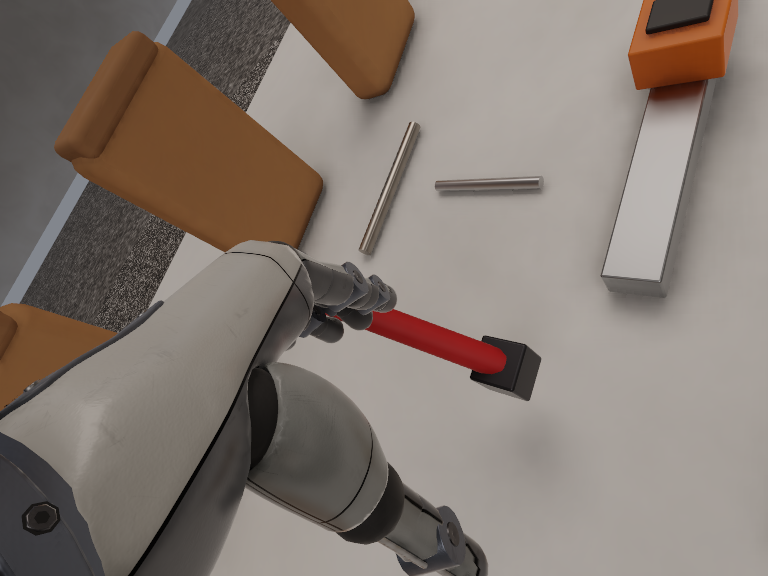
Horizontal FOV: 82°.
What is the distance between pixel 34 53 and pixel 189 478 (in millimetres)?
6372

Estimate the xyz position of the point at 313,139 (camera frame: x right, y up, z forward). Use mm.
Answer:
(-114, 240, 718)

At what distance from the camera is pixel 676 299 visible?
0.320 metres

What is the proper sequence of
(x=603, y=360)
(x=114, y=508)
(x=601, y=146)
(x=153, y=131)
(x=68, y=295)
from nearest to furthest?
(x=114, y=508), (x=603, y=360), (x=601, y=146), (x=153, y=131), (x=68, y=295)

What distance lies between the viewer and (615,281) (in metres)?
0.326

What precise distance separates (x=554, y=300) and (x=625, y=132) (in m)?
0.168

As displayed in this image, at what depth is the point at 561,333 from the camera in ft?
1.178

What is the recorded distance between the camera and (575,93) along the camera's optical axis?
1.462ft

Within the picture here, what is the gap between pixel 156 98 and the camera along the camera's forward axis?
1.496ft

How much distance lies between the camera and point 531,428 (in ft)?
1.128

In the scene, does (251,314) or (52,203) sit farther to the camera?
(52,203)

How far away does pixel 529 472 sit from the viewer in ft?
1.090

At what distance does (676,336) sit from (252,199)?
1.514 ft

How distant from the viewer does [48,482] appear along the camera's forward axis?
0.061 m

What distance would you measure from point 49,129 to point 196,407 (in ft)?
20.416

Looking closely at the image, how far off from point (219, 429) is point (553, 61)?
528 millimetres

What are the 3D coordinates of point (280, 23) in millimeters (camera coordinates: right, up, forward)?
(-731, 1868, 3129)

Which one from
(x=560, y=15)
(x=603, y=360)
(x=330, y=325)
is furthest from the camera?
(x=560, y=15)

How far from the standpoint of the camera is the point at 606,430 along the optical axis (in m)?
0.313

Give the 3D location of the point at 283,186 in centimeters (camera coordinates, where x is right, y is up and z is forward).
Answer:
(-13.2, 13.3, 58.1)

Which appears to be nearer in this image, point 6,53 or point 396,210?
point 396,210

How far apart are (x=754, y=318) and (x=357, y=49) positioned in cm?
51.9

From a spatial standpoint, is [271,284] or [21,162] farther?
[21,162]
